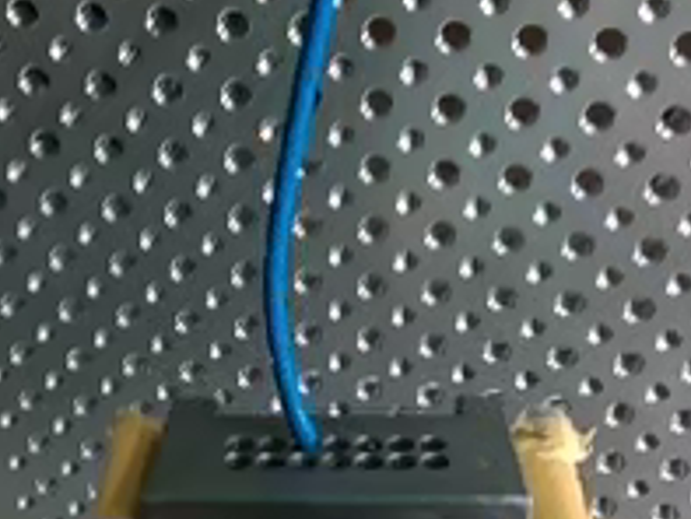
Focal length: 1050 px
Along the viewing direction, how far away is the point at 117,82?
Answer:
approximately 0.302 m
Along the viewing direction, how far away is the point at 180,135?
Answer:
approximately 0.307 m
Along the viewing direction, how far away is the point at 580,8?
Answer:
approximately 0.276 m
Along the viewing direction, how far away is the point at 296,226?
Answer:
approximately 0.318 m
Along the viewing direction, how far away is the point at 436,208?
Answer:
approximately 0.307 m
Along the viewing direction, how far away is the point at 82,113?
Answer:
approximately 0.308 m
